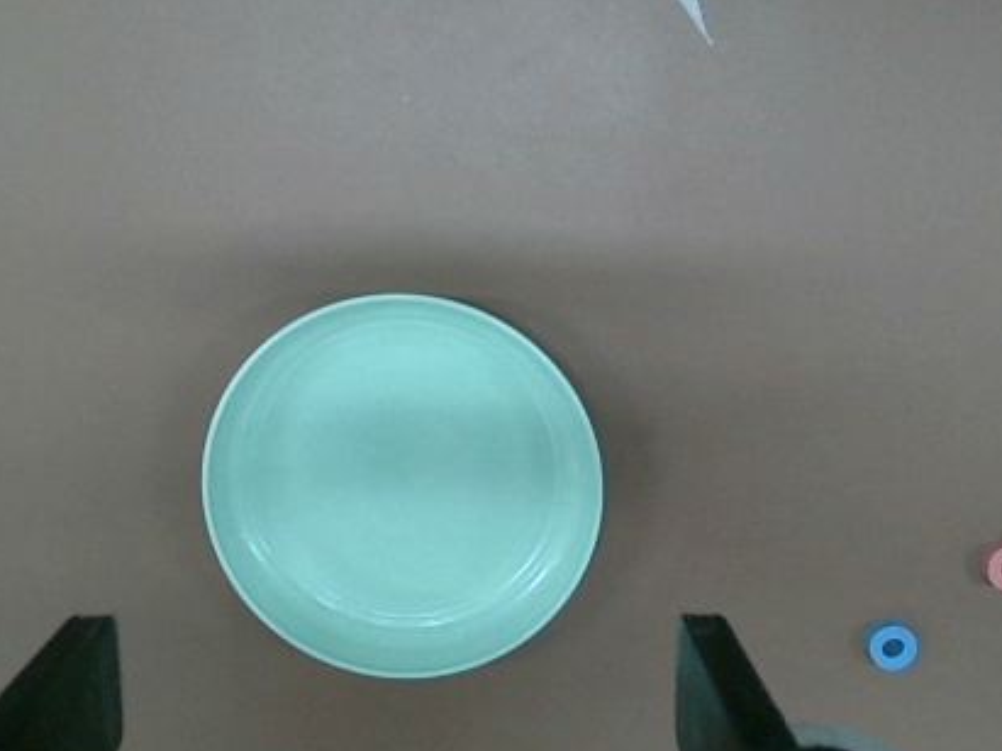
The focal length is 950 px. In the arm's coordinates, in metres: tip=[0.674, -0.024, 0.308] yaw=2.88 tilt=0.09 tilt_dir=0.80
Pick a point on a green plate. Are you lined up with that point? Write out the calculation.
Green plate: pixel (401, 457)
Going straight down, the gripper lands at: (465, 308)
Offset right in the picture ≈ -0.035 m
Offset up in the picture ≈ -0.081 m
Picture right, in the arm's axes = (cos(yaw), sin(yaw)) = (cos(2.88), sin(2.88)) = (-0.966, 0.259)
Picture up, in the arm's axes = (-sin(yaw), cos(yaw)) = (-0.259, -0.966)
Move = offset right × picture right + offset up × picture up = -0.035 × (-0.966, 0.259) + (-0.081) × (-0.259, -0.966) = (0.055, 0.069) m
Target = tip + move = (0.674, -0.024) + (0.055, 0.069) = (0.729, 0.045) m
Distance to move = √(0.055² + 0.069²) = 0.088 m
Lined up (within 0.02 m)? 0.088 ≥ 0.02, so no
